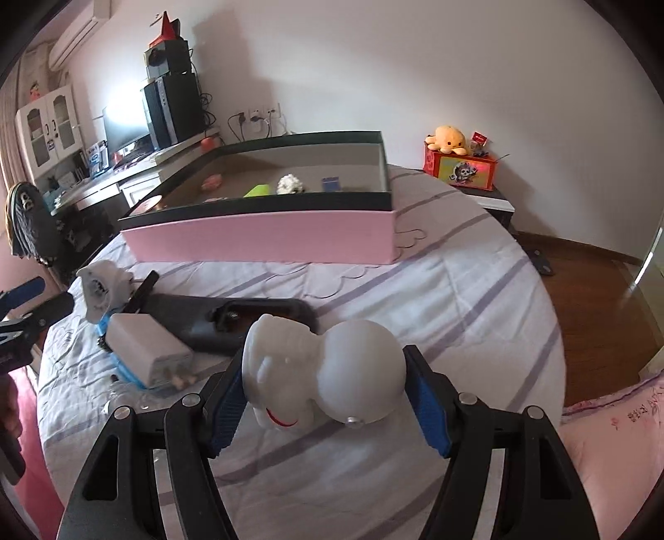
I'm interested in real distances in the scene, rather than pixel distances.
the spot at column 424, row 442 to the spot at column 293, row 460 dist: 62 mm
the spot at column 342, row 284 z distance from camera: 182 mm
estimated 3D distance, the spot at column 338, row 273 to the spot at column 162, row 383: 142 mm
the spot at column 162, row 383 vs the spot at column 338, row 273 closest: the spot at column 162, row 383
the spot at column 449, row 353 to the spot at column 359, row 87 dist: 1270 mm
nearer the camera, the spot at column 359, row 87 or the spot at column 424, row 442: the spot at column 424, row 442
